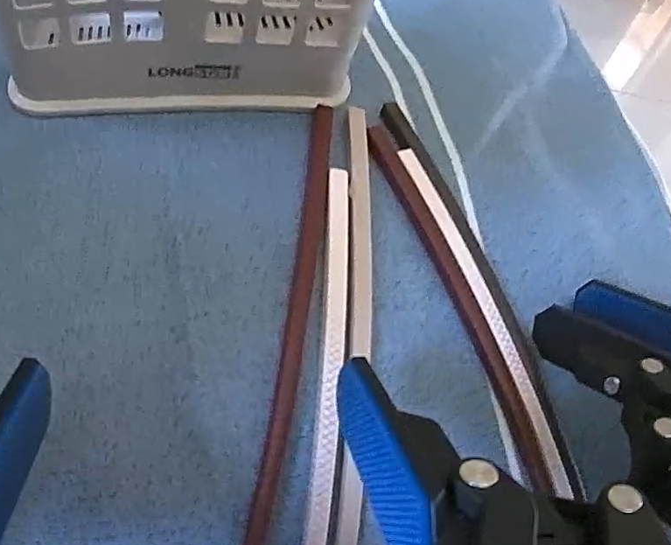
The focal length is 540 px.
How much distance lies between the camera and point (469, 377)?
162 millimetres

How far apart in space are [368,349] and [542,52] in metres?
0.18

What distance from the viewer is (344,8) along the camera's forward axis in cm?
15.8

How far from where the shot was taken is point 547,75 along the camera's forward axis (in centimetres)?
23.8

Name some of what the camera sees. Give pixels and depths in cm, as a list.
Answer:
- blue towel (74, 245): 14.5 cm

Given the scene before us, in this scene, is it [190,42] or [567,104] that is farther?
[567,104]

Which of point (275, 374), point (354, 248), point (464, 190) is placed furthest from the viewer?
point (464, 190)

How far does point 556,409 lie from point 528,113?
131 millimetres

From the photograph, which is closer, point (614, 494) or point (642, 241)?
point (614, 494)

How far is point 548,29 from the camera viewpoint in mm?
250

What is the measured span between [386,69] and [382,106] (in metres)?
0.02

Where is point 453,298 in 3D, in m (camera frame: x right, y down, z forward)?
(0.039, 0.009, 0.171)

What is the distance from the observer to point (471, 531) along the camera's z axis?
0.244 ft

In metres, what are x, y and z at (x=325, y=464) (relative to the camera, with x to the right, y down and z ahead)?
(-0.001, 0.050, 0.135)

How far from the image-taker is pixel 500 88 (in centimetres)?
22.8

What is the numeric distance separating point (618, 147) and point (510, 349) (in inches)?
5.25

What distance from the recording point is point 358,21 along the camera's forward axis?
0.17 meters

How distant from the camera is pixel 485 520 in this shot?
0.07m
